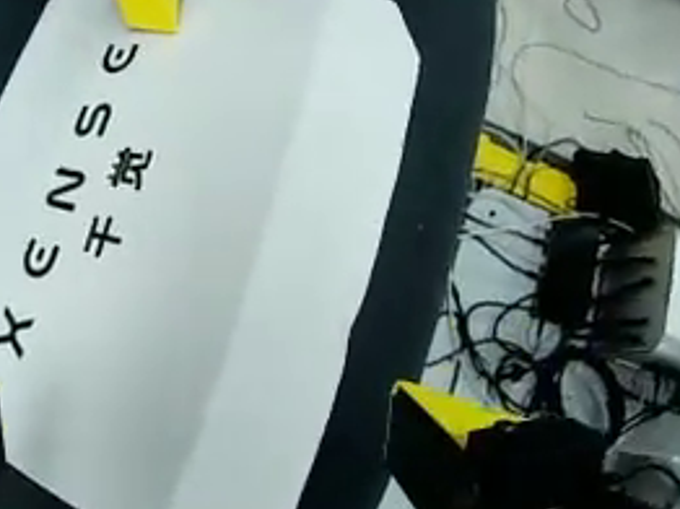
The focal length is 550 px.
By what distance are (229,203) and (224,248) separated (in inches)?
0.49

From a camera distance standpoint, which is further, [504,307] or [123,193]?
[504,307]

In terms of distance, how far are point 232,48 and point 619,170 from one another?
1.186 metres

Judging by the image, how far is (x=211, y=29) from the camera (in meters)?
0.166

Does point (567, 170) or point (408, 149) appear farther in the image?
point (567, 170)

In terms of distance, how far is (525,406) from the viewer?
962 millimetres

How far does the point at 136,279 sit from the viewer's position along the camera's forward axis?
0.147 metres

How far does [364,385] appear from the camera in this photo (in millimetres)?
247

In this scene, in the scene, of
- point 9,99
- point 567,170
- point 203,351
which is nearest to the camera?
point 203,351

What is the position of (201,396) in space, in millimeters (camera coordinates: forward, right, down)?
(135, -34, 37)

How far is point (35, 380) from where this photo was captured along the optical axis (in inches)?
5.77

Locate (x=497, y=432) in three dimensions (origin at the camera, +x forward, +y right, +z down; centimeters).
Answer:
(9.0, 2.9, 3.1)

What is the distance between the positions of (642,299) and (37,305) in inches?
39.00

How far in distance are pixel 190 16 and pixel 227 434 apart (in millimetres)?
135

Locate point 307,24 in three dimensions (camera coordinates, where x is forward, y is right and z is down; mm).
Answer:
(156, -8, -69)

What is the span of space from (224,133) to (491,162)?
1.019m

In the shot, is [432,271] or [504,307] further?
[504,307]

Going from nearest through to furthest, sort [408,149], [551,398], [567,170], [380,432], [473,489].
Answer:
[473,489] < [380,432] < [408,149] < [551,398] < [567,170]

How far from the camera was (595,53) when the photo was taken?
127.7cm

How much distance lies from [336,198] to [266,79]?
41 millimetres

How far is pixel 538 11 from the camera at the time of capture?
1.254m

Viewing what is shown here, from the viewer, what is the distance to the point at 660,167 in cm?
126.3

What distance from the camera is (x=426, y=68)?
0.919ft
